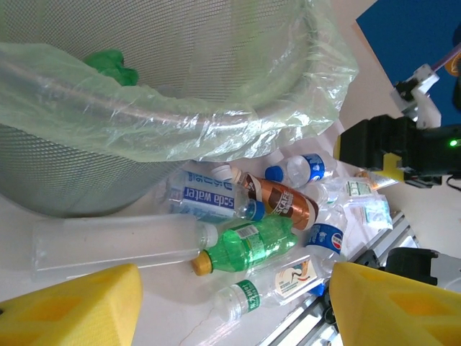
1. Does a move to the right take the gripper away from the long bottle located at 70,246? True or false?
true
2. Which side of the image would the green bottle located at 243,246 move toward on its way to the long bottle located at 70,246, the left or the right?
left
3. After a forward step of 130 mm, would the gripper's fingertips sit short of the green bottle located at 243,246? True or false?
true
